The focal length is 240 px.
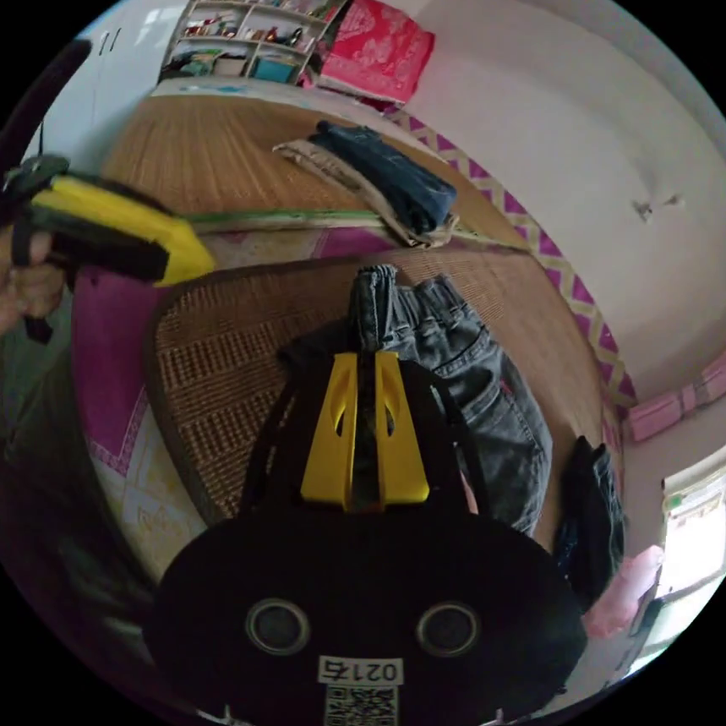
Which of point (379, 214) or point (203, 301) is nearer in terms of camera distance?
point (203, 301)

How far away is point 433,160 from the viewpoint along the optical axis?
1.101 m

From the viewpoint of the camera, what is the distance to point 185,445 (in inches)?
5.53

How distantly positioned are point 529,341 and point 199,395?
0.659 m

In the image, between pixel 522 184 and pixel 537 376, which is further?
pixel 522 184

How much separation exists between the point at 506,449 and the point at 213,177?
0.538 m

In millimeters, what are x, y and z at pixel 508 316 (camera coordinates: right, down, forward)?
(350, -109, 506)

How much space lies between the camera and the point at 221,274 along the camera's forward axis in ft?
0.668

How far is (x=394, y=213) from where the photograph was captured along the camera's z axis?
1.280 feet

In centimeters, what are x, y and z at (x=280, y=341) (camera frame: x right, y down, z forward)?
(-7.5, -1.9, 20.9)

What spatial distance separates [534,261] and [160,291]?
5.546 feet

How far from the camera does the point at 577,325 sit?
114.3cm

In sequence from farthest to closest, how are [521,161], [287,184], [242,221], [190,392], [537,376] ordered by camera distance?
[521,161] > [537,376] > [287,184] > [242,221] > [190,392]

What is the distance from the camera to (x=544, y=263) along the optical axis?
1275 mm

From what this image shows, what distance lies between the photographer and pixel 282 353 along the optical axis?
0.205 meters

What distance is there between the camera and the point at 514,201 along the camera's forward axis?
124.3 centimetres

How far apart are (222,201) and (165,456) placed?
0.980 feet

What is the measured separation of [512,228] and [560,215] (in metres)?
0.382

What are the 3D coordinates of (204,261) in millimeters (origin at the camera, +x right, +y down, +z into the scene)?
(-159, -99, 196)

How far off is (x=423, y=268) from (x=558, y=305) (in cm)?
112.2

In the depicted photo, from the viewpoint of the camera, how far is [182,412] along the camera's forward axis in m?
0.148

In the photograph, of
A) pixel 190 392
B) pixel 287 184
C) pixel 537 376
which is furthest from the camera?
pixel 537 376

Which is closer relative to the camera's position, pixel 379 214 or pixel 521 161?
pixel 379 214
